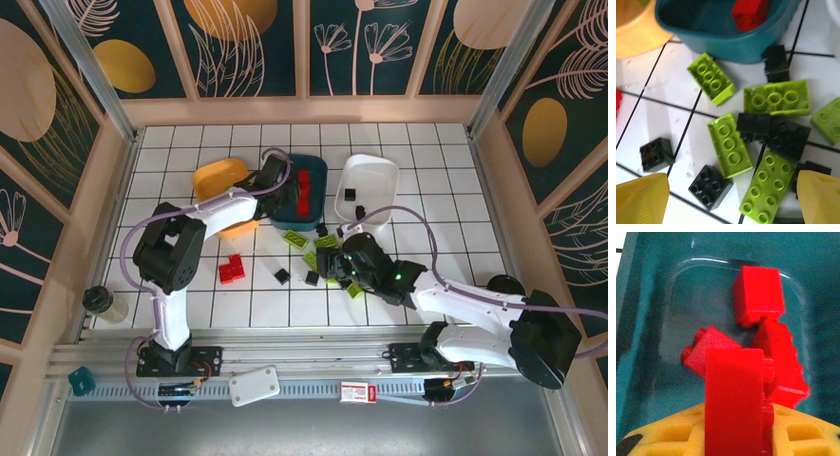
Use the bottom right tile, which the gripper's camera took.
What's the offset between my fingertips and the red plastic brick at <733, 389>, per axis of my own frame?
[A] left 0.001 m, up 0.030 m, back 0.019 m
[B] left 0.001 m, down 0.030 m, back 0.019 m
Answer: A
